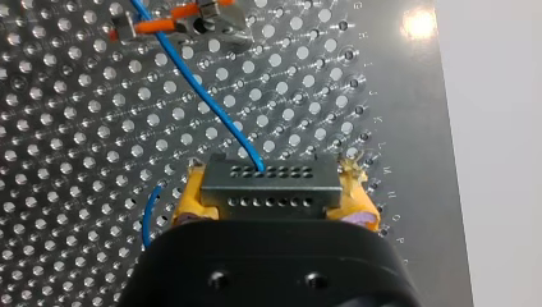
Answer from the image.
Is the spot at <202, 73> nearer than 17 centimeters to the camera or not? No.
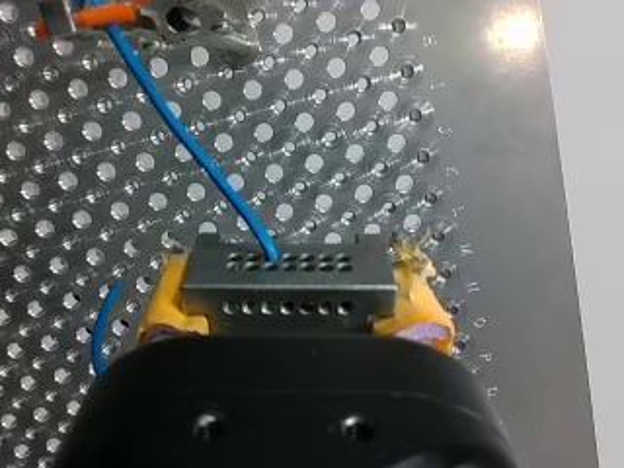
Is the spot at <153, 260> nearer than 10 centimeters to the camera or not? No.
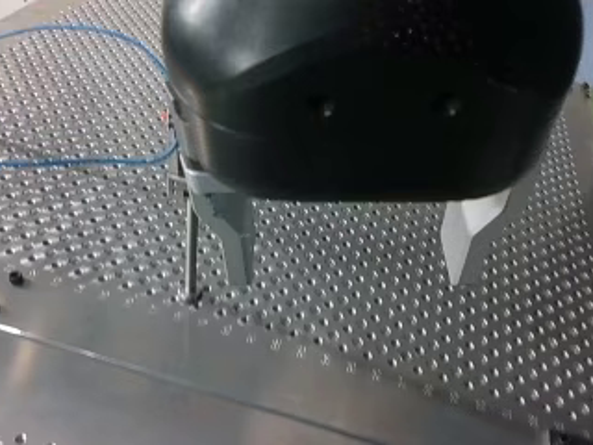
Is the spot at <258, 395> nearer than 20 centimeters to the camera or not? No.
